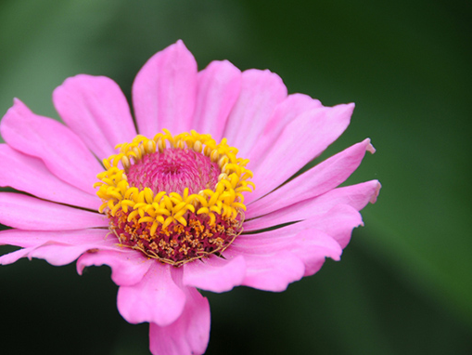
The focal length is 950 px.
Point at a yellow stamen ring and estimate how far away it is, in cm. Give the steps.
Position in the image: (174, 210)
Opposite edges: (98, 195), (243, 201)
Apparent size = sqrt((243 - 98)^2 + (201 - 195)^2) = 145 px
Actual size: about 2.4 cm
Distance = focal length * actual size / apparent size = 950 * 2.4 / 145 = 15.7 cm
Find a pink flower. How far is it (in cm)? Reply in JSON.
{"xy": [173, 190], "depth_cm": 16.4}
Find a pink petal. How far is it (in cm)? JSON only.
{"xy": [30, 213], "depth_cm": 15.6}
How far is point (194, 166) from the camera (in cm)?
16.8
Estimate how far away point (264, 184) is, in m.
0.166
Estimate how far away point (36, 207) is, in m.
0.159
